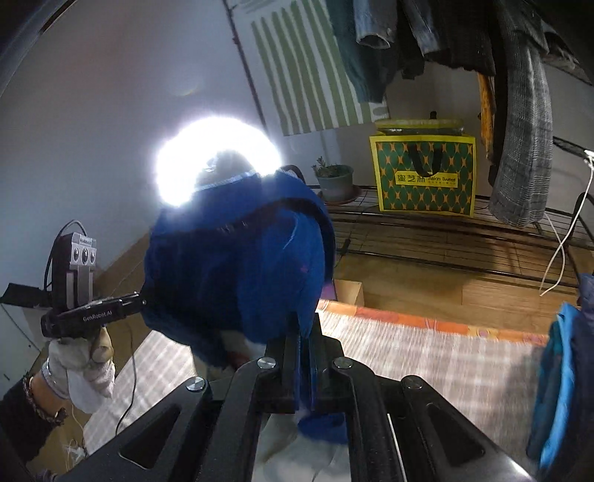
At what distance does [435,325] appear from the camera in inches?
11.72

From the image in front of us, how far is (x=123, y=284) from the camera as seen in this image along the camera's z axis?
1.427m

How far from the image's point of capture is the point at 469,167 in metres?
0.508

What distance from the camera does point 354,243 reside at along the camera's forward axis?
3.323ft

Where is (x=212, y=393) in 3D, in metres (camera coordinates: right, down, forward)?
(-0.030, 0.048, 0.064)

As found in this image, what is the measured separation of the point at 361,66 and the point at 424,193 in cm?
43.8

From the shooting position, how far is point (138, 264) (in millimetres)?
1619

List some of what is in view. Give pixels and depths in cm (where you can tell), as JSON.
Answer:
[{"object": "blue garment", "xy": [237, 267]}, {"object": "wire rack", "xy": [445, 237]}, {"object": "potted plant", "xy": [334, 181], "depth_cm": 84.3}, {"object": "yellow-green bag", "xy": [422, 174], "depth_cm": 60.0}]

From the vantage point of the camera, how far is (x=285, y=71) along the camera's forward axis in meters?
0.614

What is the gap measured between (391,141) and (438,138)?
5.97 inches

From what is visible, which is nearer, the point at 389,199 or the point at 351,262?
the point at 389,199

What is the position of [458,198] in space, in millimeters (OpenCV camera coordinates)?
(512, -177, 583)

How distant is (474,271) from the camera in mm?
703

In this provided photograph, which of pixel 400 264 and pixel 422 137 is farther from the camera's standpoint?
pixel 400 264

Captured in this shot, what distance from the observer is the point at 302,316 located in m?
0.108

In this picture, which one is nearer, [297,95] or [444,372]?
[444,372]

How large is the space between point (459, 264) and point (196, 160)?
947 mm

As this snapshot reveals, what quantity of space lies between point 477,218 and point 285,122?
2.518 feet
